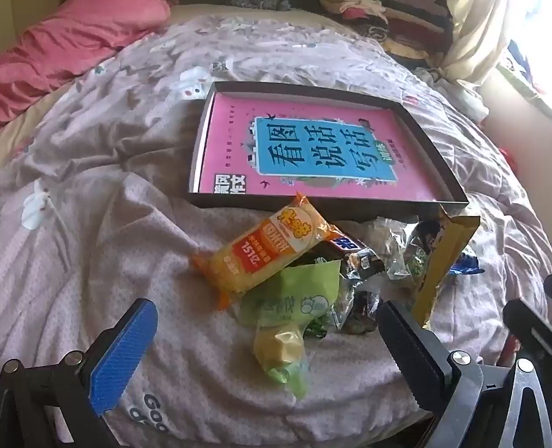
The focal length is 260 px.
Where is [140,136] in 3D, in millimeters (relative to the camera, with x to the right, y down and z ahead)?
(-155, -101, 264)

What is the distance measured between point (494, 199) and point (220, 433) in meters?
0.494

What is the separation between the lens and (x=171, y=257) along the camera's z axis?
18.6 cm

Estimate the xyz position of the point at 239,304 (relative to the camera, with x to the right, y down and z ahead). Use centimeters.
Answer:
(-2.6, 5.9, 18.6)

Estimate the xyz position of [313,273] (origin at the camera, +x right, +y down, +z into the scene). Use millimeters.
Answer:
(25, 33, 173)

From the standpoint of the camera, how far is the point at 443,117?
47.9 cm

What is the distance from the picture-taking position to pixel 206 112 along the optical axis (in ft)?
0.969

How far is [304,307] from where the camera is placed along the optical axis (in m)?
0.165

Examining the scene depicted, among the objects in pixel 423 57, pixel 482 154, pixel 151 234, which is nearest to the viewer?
pixel 151 234

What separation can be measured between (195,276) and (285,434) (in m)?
0.137

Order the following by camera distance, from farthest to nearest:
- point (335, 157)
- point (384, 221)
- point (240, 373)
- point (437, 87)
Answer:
point (437, 87) → point (335, 157) → point (384, 221) → point (240, 373)

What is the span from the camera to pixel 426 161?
0.321m

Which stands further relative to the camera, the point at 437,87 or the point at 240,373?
the point at 437,87

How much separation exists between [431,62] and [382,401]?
199.3cm

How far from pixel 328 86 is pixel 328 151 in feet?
0.790

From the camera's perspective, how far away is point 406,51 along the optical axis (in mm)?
1335

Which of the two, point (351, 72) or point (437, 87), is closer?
point (351, 72)

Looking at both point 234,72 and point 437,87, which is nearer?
point 234,72

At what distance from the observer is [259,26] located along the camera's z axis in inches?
28.21

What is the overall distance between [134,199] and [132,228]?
0.031 meters

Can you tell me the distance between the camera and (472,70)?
1.117 metres

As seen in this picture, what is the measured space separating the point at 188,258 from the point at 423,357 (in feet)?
0.550

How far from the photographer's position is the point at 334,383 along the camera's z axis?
0.161 m
